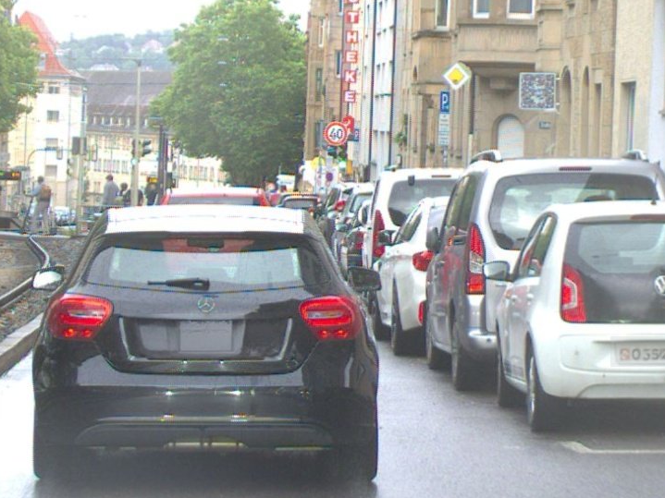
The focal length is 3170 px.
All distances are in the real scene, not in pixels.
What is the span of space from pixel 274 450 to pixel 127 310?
987 mm

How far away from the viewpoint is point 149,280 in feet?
50.6

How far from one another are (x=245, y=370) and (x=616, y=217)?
509 cm

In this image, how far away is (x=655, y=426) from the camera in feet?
65.4

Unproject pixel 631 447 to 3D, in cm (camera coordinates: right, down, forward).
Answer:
(185, 122, 1961)

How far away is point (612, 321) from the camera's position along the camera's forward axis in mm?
19797

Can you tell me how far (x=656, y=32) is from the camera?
51.7m

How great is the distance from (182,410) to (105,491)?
571 mm

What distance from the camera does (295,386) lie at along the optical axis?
15453 mm

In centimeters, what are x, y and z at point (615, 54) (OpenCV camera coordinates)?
(509, -347, 5707)

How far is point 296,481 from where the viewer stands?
15.5m

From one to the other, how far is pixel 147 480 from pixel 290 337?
110cm

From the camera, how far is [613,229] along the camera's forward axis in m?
19.8

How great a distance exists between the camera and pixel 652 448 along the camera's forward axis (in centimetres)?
1960

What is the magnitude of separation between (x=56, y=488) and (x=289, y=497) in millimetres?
1138

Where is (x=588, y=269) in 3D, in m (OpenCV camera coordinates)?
(1.59, 0.12, 19.75)

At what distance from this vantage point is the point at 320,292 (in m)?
15.4
